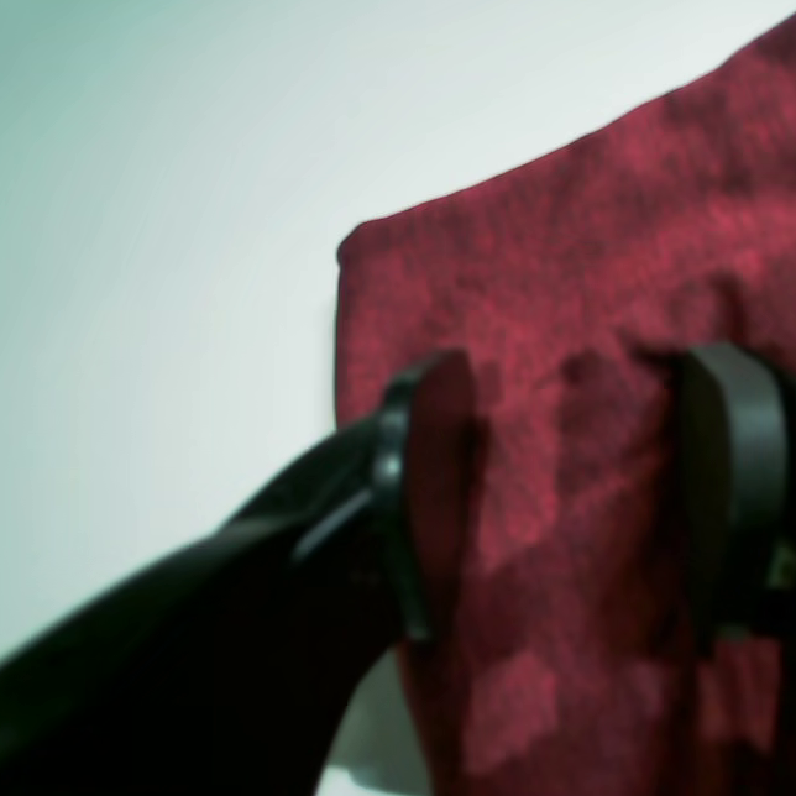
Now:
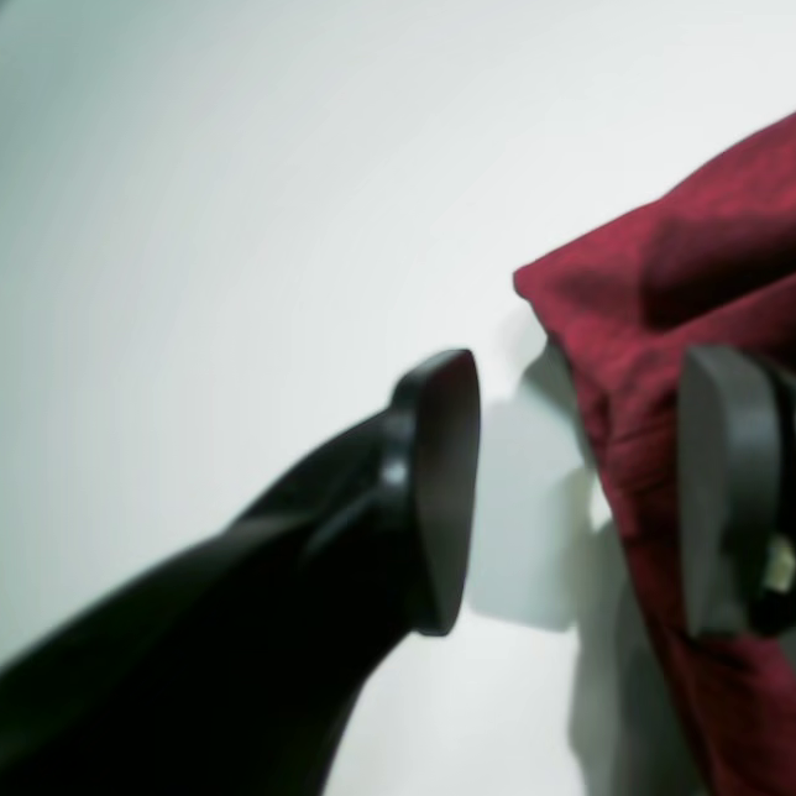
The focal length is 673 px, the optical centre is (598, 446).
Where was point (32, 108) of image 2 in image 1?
out of view
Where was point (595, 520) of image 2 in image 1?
hidden
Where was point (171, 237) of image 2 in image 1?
out of view
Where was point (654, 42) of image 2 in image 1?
out of view
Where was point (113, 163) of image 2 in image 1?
out of view
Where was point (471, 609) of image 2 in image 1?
hidden
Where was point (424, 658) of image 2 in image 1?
out of view
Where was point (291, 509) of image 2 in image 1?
on the gripper
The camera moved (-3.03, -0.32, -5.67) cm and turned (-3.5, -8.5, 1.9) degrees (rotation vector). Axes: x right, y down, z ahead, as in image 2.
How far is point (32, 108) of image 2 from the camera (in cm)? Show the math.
In image 1: out of view, so can't triangulate
Depth ≈ 28.5 cm
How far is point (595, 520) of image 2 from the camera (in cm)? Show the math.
In image 1: hidden, so can't triangulate
Depth ≈ 16.4 cm
